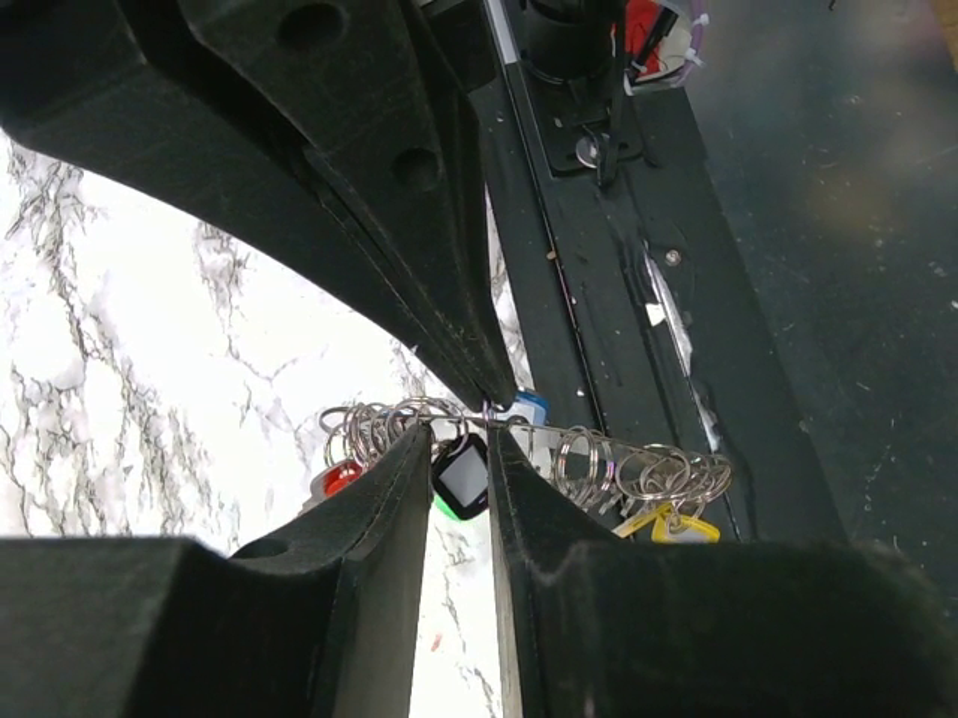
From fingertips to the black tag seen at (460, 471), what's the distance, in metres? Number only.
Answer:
0.019
